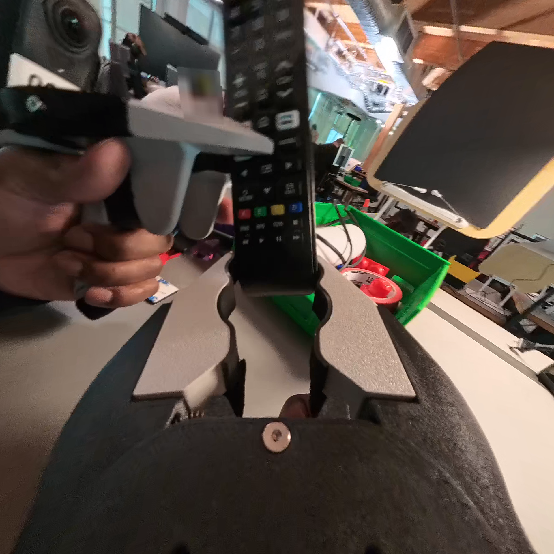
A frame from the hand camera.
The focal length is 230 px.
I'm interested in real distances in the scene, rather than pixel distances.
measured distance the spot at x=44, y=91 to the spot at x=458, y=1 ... 545cm
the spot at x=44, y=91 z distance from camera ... 10cm
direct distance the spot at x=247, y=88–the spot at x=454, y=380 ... 39cm
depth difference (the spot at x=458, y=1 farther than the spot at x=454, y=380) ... 287cm
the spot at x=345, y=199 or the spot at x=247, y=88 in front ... The spot at x=247, y=88
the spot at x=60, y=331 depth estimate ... 17cm
